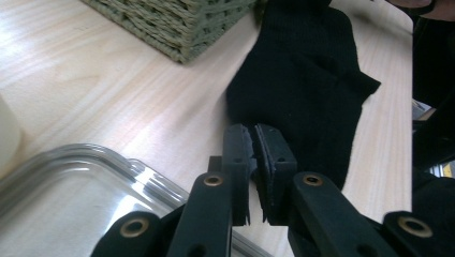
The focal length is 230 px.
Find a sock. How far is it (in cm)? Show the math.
Pixel: (301, 88)
Endpoints: (247, 56), (361, 106)
Size in the image = √((361 − 247)² + (106 − 56)²) = 124 px
True size ≈ 11.6 cm
Depth = focal length × true size / size in the image = 230 × 11.6 / 124 = 21.5 cm
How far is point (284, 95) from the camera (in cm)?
18.2
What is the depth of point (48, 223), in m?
0.104
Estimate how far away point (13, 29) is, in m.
0.151
